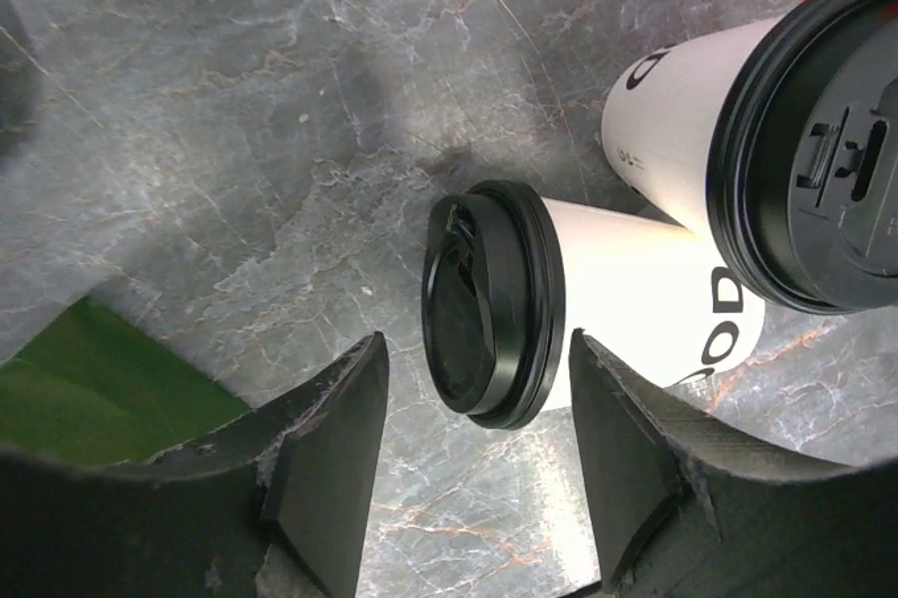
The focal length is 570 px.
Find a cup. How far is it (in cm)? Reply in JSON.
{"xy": [819, 132], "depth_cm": 13.4}
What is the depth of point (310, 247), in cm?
23.4
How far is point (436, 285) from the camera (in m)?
0.214
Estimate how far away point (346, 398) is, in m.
0.103
